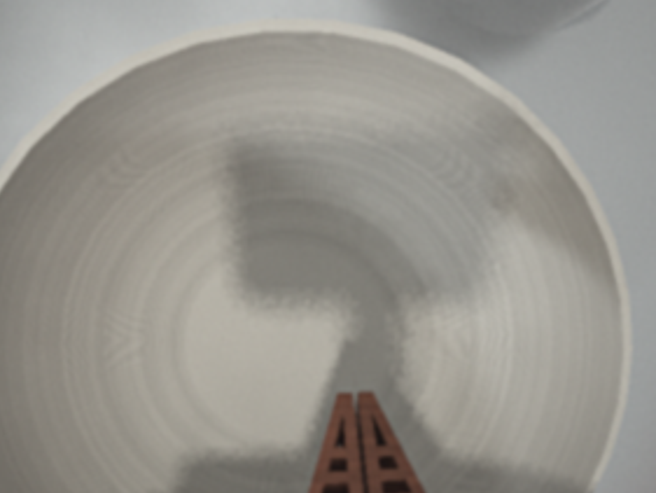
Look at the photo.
Input: How far away from the viewer does the spot at 395,393 sit? Report lengths in mm. No need to be exact.
Output: 174 millimetres
Input: If you stretched a string from the spot at 353,139 straight to the spot at 395,393, how long would it be? Report lengths in mm. No need to be exact.
Output: 88 millimetres
Input: Camera-to-bowl at 267,293 range? Report lengths in mm. No need to be exact.
Output: 168 millimetres
Input: How long would a straight line from the spot at 164,157 to the bowl at 267,293 be? Report lengths in mm. No need to be exact.
Output: 57 millimetres
Input: In three-dimensional space, how far apart are the spot at 136,36 and the spot at 545,360? Report lengths in mm. No need to be exact.
Output: 172 millimetres
Input: If I drew a straight line from the spot at 241,349 to the spot at 276,398, how long would it be? Report lengths in mm. No need to be exact.
Output: 21 millimetres
Input: Tell me the distance from the camera to the spot at 164,157. Report lengths in mm. No need to be exact.
Output: 137 millimetres
Input: Is the spot at 276,398 less than 300 millimetres out from the lens?
Output: Yes
